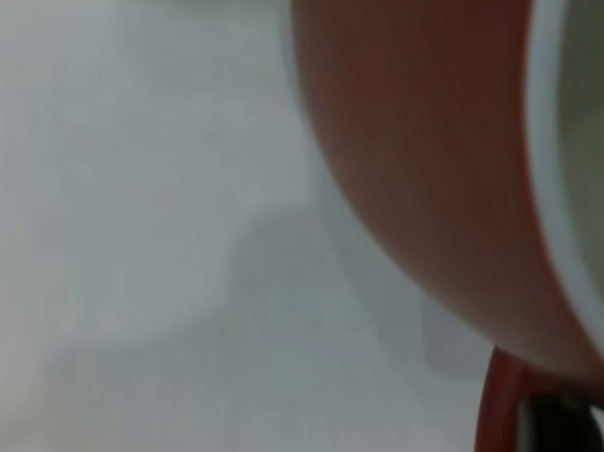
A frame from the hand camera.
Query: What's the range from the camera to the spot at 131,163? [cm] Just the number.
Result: 16.1
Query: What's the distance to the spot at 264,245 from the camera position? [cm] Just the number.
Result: 16.8
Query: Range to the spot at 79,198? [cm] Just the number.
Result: 16.1
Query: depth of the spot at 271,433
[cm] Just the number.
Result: 17.8
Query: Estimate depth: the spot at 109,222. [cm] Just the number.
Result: 16.3
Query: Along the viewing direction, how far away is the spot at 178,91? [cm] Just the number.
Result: 15.9
